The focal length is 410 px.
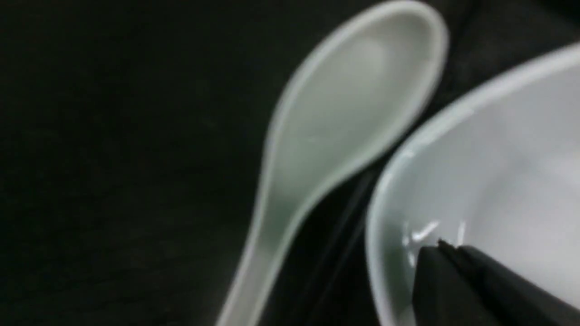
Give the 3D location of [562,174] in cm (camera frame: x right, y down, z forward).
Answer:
(7.8, 0.1, 12.2)

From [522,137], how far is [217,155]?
0.099 m

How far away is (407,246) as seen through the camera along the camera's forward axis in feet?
0.419

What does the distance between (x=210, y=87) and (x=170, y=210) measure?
48 millimetres

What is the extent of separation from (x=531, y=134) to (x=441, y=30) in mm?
42

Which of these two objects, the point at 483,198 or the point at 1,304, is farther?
the point at 1,304

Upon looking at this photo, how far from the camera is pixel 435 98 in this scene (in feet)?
0.425

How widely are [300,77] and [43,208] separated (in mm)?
113

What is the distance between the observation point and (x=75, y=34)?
0.155 meters

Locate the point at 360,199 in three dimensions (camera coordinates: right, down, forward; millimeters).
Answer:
(21, 10, 137)

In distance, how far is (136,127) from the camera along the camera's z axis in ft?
0.504

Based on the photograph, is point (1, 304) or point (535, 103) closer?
point (535, 103)

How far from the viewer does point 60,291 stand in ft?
0.540

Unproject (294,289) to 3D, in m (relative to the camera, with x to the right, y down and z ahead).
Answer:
(-0.001, 0.042, 0.146)

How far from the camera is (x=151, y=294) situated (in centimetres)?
15.9

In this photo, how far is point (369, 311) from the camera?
0.470ft

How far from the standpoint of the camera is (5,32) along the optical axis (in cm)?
15.9

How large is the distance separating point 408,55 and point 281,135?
1.92 inches

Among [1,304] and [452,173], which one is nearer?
[452,173]

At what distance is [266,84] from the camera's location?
145mm
